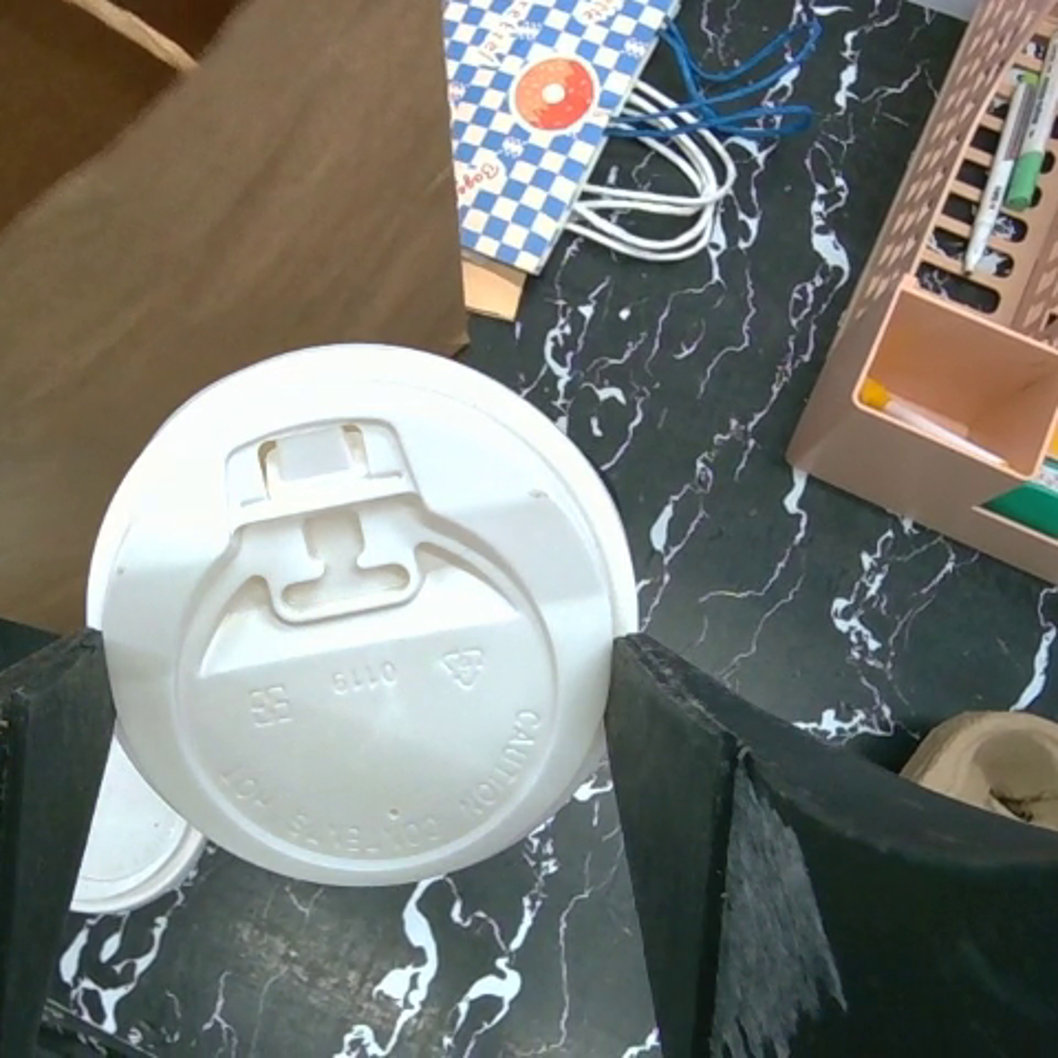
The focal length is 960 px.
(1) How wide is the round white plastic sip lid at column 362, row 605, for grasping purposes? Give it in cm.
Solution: 7.9 centimetres
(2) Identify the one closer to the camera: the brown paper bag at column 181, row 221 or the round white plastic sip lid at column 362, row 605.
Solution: the round white plastic sip lid
